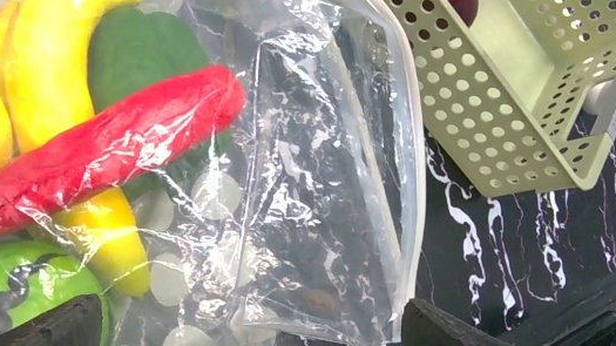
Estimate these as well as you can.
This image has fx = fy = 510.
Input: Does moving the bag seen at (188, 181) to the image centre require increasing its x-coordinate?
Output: yes
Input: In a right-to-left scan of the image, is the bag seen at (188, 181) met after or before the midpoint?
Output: after
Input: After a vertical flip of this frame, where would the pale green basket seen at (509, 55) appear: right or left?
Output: right
